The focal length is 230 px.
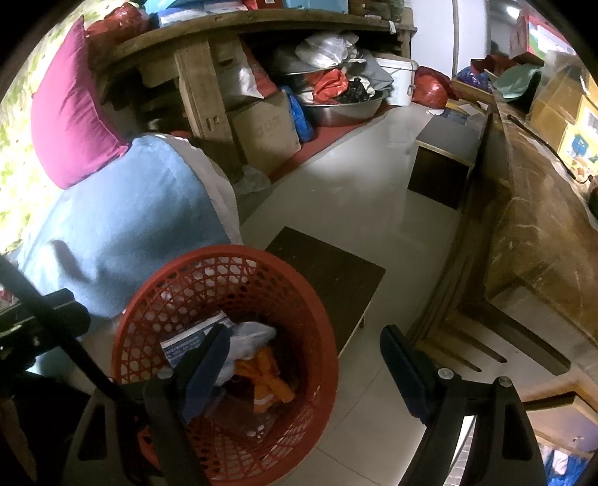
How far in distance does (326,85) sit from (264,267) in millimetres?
1032

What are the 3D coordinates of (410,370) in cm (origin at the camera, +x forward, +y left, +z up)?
(7.6, -4.2, -4.2)

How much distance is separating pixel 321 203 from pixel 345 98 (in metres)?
0.61

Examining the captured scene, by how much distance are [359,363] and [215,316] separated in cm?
35.9

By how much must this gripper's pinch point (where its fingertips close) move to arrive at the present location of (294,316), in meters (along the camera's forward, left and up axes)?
(0.093, 0.009, -0.016)

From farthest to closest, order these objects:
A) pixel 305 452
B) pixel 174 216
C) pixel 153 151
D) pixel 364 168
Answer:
1. pixel 364 168
2. pixel 153 151
3. pixel 174 216
4. pixel 305 452

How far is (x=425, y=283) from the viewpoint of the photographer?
0.54 m

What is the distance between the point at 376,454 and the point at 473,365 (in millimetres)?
316

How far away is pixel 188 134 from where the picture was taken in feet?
1.76

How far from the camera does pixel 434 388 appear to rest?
0.06 metres

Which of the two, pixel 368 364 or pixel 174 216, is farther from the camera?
pixel 368 364

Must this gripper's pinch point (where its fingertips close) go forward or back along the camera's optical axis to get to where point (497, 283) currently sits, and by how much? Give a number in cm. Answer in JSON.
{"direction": "back", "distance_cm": 4.3}

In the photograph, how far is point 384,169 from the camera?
0.82 m

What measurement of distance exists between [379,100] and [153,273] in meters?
1.30

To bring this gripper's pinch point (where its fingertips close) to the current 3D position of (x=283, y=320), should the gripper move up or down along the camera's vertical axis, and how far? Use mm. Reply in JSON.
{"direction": "down", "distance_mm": 27}

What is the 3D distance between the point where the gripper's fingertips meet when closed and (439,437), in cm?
9.6

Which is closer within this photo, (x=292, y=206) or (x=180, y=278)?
(x=180, y=278)

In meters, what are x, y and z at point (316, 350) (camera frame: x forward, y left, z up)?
(0.182, -0.011, -0.073)

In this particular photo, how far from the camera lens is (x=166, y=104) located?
624 mm

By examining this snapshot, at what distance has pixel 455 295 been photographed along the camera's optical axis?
0.20 metres

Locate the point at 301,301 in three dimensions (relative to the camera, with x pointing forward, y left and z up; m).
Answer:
(0.192, 0.001, -0.032)

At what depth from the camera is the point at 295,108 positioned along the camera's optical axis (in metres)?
0.79

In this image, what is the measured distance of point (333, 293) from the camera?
1.072ft

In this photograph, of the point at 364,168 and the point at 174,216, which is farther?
the point at 364,168

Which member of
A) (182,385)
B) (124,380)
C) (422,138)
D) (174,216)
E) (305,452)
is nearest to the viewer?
(182,385)

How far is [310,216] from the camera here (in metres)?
0.72

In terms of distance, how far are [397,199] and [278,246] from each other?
0.53 m
